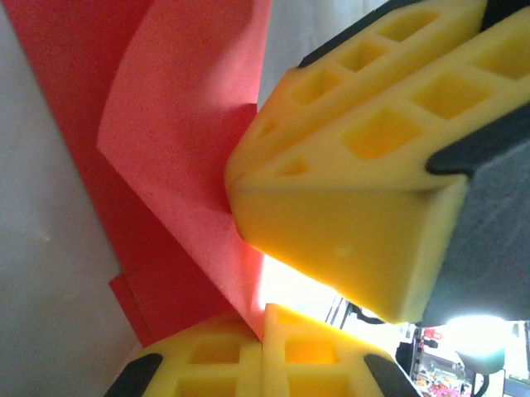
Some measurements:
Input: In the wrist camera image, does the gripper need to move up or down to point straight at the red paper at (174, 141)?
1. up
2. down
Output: 1
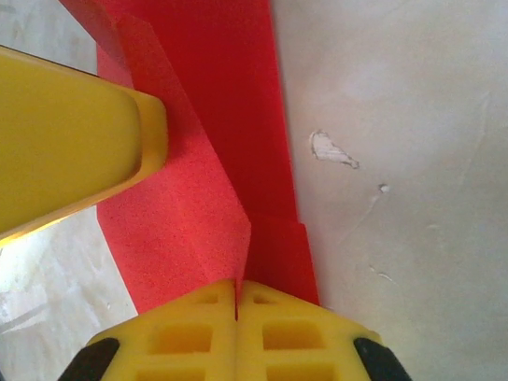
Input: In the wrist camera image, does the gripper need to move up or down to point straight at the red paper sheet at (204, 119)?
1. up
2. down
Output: 1
